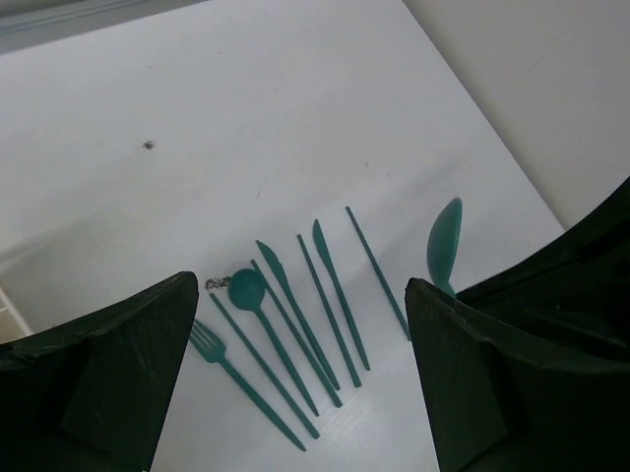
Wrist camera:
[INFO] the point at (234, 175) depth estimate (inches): 17.8
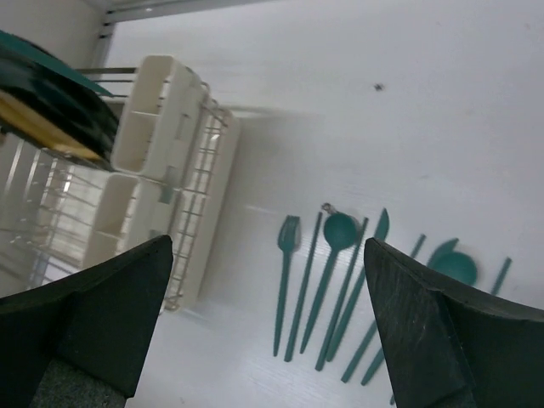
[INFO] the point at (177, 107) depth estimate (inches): 13.7
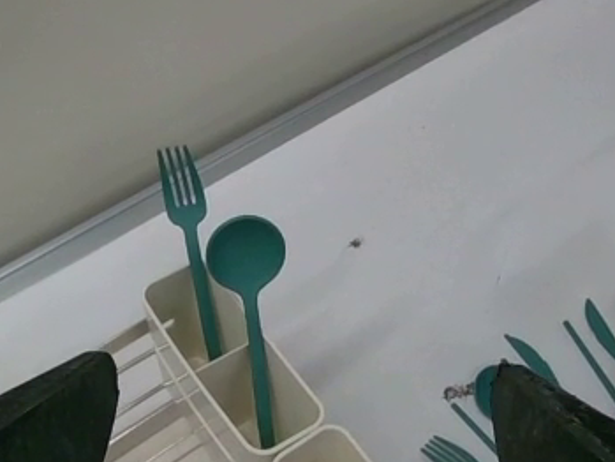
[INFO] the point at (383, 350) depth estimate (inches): 22.1
